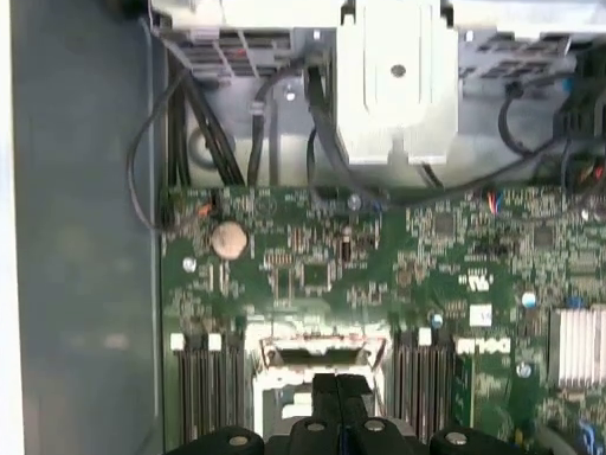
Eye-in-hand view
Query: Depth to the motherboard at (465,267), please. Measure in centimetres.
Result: About 27.4 centimetres
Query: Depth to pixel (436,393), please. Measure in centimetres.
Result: About 27.7 centimetres
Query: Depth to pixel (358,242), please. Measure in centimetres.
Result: About 27.1 centimetres
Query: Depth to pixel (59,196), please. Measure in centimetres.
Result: About 16.5 centimetres
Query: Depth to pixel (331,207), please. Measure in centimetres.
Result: About 27.1 centimetres
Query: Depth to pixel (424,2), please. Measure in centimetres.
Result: About 18.2 centimetres
